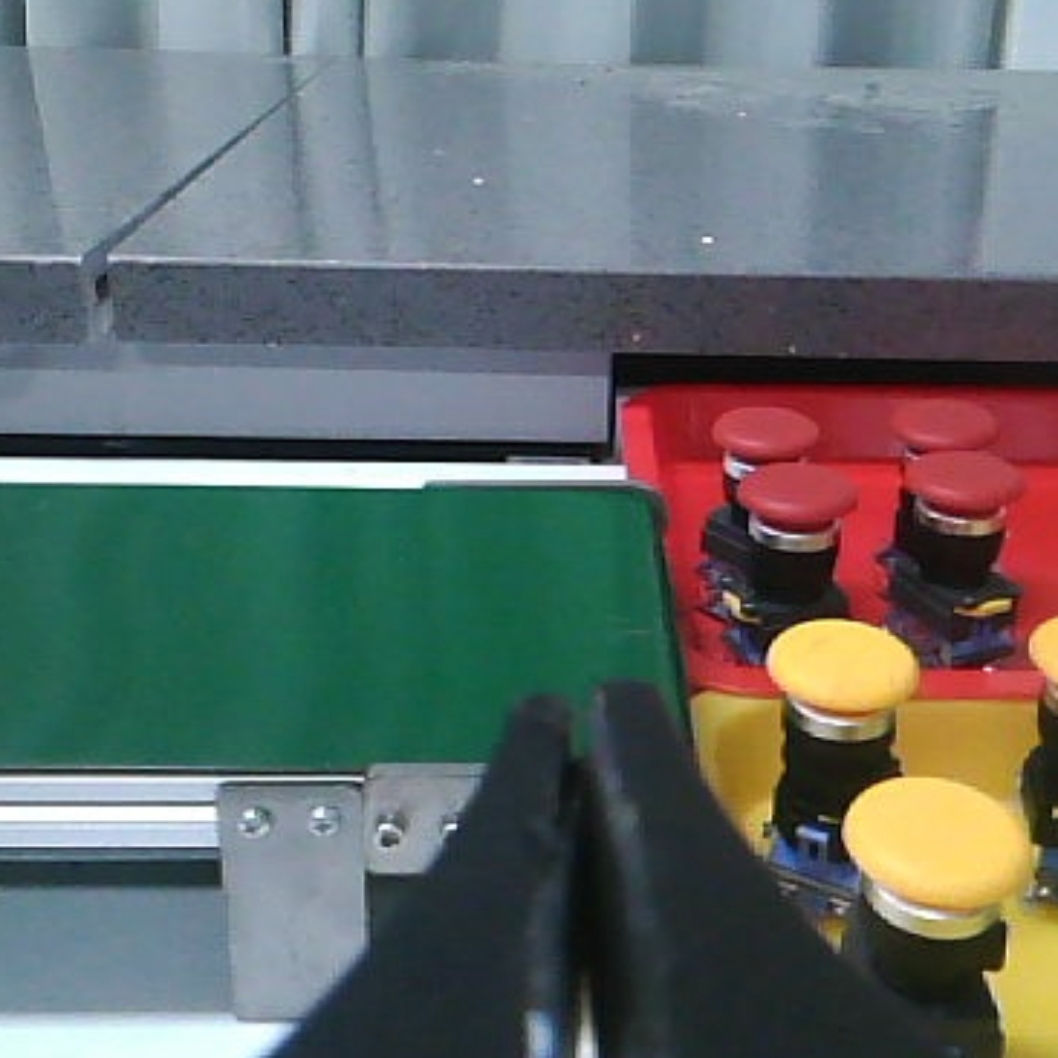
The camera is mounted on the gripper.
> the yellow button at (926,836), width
about 3.7 centimeters
